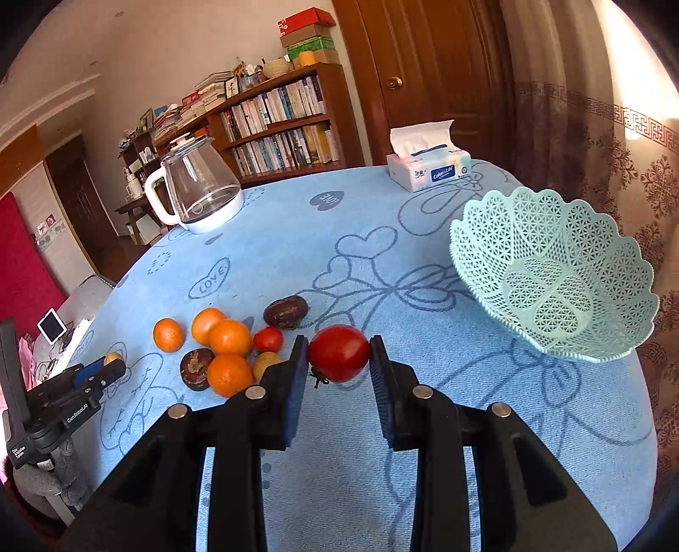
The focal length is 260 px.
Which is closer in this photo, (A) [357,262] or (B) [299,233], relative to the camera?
(A) [357,262]

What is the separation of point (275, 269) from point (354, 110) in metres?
1.236

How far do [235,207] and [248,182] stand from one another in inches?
46.80

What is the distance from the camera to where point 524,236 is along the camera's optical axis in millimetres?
232

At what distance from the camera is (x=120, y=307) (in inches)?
13.62

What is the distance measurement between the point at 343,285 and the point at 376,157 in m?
1.267

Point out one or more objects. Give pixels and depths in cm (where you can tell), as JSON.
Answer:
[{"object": "pale green lattice basket", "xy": [551, 276], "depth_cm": 19.7}, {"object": "red tomato", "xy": [338, 352], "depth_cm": 11.0}, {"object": "tissue box", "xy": [428, 167], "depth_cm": 37.3}, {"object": "yellowish fruit", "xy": [265, 362]}]

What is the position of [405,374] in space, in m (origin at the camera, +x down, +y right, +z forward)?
(0.035, 0.025, 0.087)

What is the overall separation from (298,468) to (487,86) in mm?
1418

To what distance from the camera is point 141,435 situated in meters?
0.166

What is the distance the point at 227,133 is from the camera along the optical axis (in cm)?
137.6

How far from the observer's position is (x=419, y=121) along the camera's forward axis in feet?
3.573

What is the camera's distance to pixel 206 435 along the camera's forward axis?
0.063 meters

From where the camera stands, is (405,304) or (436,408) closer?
(436,408)

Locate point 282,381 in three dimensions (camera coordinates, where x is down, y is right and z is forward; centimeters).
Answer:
(3.6, -1.9, 8.6)

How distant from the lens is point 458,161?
1.224 ft

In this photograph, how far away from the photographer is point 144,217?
2506mm

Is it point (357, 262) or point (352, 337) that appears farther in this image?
point (357, 262)
